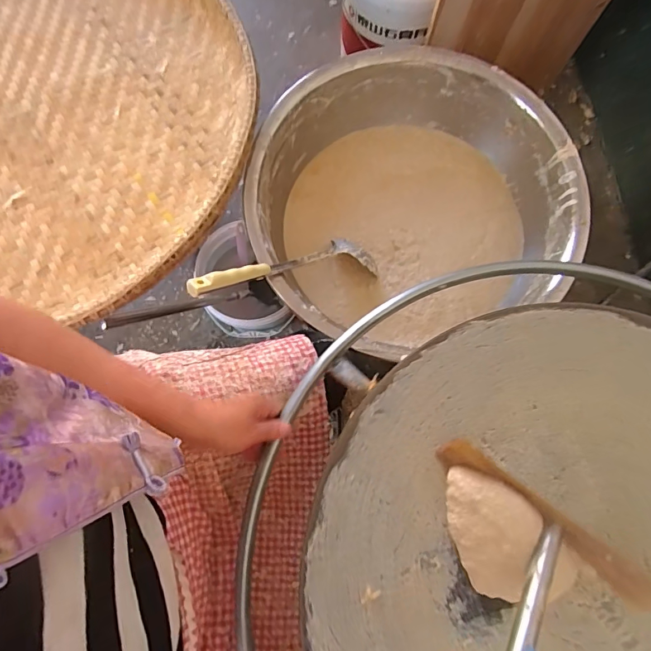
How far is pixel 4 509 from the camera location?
202mm

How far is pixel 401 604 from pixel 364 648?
0.169 ft

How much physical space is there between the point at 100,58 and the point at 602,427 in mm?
980

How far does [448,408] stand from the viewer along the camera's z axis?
0.462m

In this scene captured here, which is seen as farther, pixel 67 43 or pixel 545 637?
pixel 67 43

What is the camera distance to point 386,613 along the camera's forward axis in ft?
1.359

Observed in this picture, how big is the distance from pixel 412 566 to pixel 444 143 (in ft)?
2.476

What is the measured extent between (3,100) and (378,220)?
2.310 feet

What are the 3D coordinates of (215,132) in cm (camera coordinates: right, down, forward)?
(-18.6, -32.6, 73.4)

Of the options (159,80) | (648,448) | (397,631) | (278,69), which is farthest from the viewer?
(278,69)

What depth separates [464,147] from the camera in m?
0.861

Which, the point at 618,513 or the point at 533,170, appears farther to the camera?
the point at 533,170

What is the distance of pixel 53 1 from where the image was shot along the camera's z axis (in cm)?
81.8

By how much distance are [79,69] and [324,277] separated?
579mm

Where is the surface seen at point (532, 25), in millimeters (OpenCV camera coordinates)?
(425, -615, 890)

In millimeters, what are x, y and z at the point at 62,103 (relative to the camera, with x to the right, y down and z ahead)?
(-470, -396, 776)

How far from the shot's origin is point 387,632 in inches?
16.17

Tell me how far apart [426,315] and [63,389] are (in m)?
0.614

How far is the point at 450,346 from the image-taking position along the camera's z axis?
476mm

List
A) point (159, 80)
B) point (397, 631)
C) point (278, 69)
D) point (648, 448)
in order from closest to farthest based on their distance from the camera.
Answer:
1. point (397, 631)
2. point (648, 448)
3. point (159, 80)
4. point (278, 69)

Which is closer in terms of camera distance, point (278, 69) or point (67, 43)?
point (67, 43)

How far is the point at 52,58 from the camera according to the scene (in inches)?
31.43

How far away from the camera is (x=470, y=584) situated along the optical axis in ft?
1.378
